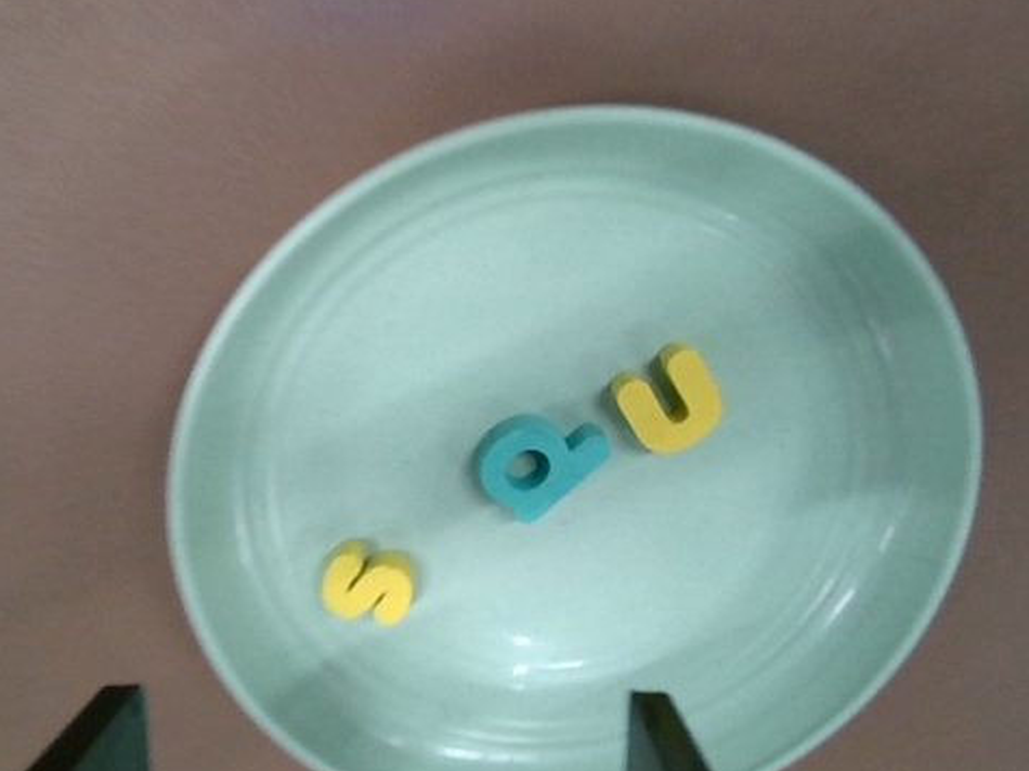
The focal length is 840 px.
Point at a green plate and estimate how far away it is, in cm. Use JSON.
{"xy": [553, 620], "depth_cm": 24.0}
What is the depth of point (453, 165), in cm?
18.1
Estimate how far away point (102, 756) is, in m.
0.131
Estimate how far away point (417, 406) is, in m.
0.215
